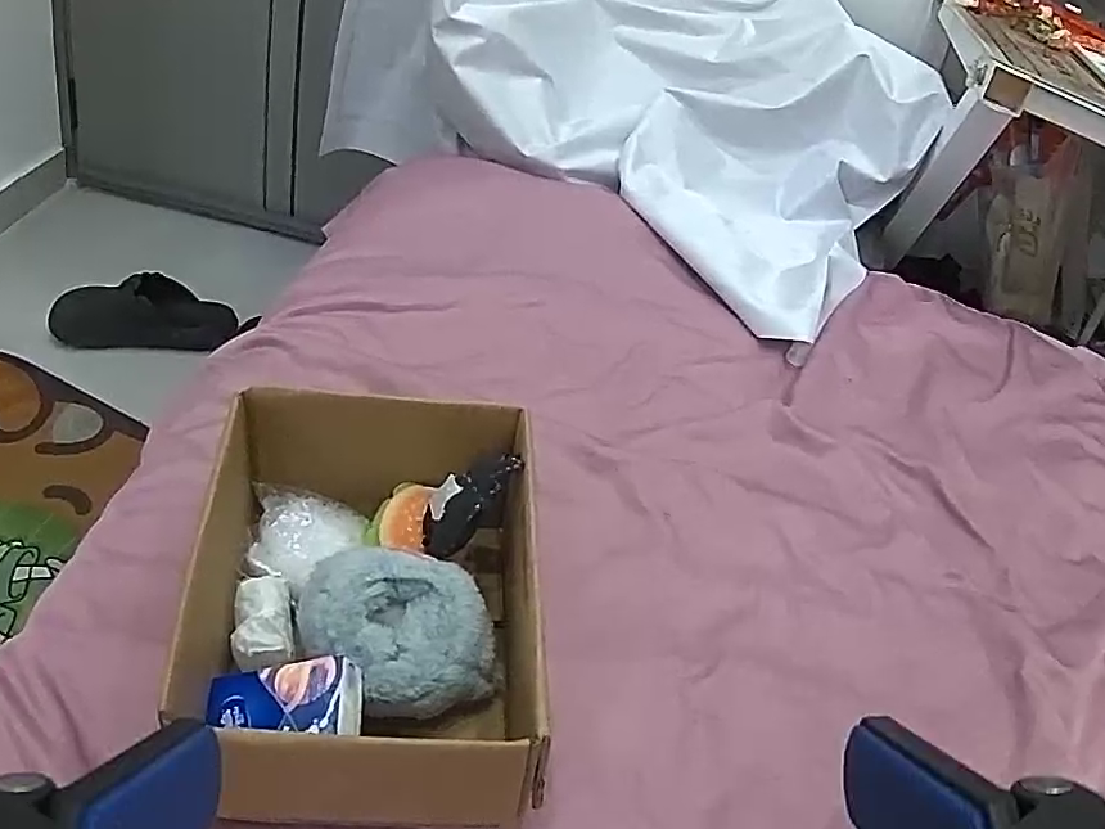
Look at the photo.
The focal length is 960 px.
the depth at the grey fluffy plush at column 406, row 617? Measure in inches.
17.4 in
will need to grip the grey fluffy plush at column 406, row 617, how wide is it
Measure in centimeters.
9.1 cm
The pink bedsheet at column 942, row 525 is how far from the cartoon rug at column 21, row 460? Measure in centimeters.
109.6 cm
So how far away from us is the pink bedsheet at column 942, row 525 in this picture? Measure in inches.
24.0 in
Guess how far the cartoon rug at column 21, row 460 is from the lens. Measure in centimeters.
113.8 cm
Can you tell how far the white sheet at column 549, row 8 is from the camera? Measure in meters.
0.881 m
